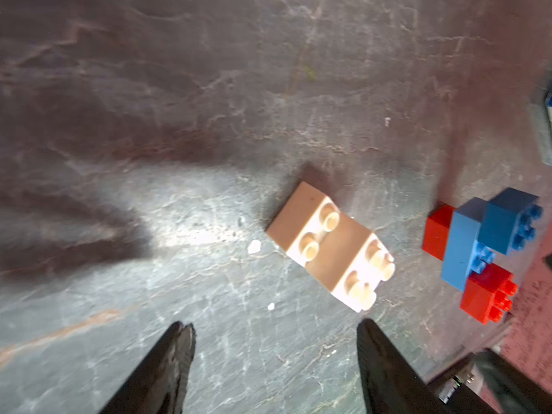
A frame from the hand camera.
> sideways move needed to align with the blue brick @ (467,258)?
right by 0.148 m
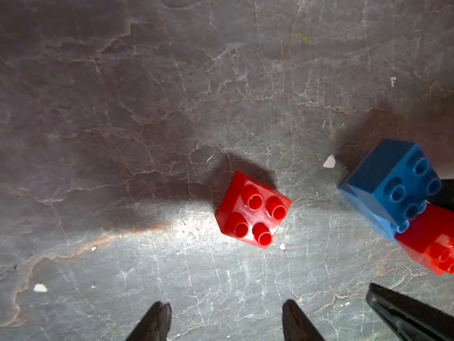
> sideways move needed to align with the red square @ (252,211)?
right by 0.015 m
